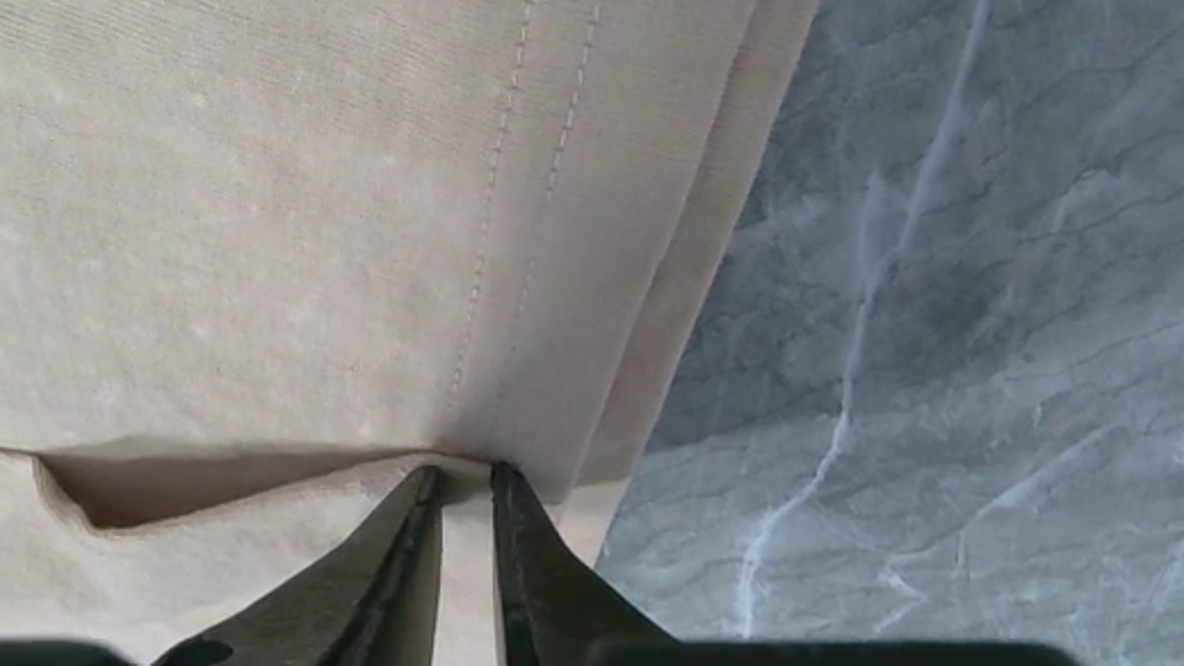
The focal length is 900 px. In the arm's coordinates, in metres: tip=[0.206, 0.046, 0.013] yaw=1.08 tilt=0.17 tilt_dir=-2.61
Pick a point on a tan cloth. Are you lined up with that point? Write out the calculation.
Tan cloth: at (197, 172)
Where the gripper would land: (466, 486)
Offset right in the image ~ -0.034 m
Offset up in the image ~ 0.057 m
Image right, in the arm's axes = (cos(yaw), sin(yaw)) = (cos(1.08), sin(1.08)) = (0.471, 0.882)
Image up, in the arm's axes = (-sin(yaw), cos(yaw)) = (-0.882, 0.471)
Move = offset right * image right + offset up * image up = -0.034 * (0.471, 0.882) + 0.057 * (-0.882, 0.471) = (-0.066, -0.003) m
Goal = tip + move = (0.206, 0.046) + (-0.066, -0.003) = (0.140, 0.043) m
Length of the move = sqrt((-0.066)**2 + (-0.003)**2) = 0.066 m
Lined up (within 0.02 m)? 0.066 >= 0.02, so no
